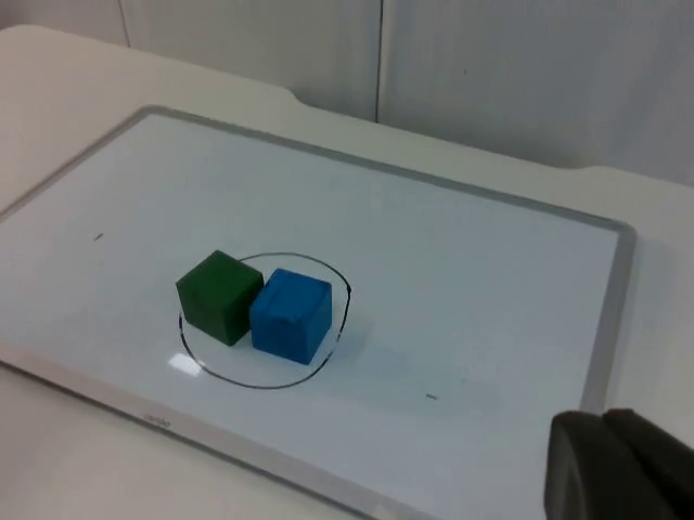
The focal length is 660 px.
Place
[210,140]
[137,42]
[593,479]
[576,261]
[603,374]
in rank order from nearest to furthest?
1. [593,479]
2. [603,374]
3. [576,261]
4. [210,140]
5. [137,42]

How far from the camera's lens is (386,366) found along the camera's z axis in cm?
52.3

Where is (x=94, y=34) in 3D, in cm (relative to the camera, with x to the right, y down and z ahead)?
(-36.3, -35.5, 96.7)

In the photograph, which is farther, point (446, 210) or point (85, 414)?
point (446, 210)

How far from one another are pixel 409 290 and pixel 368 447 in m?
0.167

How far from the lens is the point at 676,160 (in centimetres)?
73.2

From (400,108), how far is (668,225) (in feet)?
1.136

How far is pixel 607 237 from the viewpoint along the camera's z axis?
647 millimetres

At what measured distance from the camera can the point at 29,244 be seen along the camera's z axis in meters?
0.627

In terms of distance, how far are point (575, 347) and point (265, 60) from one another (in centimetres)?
55.6

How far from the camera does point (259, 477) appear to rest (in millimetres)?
454

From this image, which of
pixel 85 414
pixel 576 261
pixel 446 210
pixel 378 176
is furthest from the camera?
pixel 378 176

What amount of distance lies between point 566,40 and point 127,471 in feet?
1.922

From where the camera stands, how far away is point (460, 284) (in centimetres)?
59.4

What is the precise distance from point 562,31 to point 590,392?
388 mm

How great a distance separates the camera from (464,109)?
31.53 inches

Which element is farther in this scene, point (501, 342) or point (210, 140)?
point (210, 140)

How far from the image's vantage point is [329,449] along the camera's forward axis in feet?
1.531

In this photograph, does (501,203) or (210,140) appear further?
(210,140)

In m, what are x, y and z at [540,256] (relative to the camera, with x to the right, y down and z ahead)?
(0.184, -0.021, 0.625)

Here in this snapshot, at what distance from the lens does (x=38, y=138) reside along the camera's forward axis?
76.9cm

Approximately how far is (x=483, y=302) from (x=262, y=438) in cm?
22.7

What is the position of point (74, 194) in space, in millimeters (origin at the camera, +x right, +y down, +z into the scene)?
(-280, -87, 688)
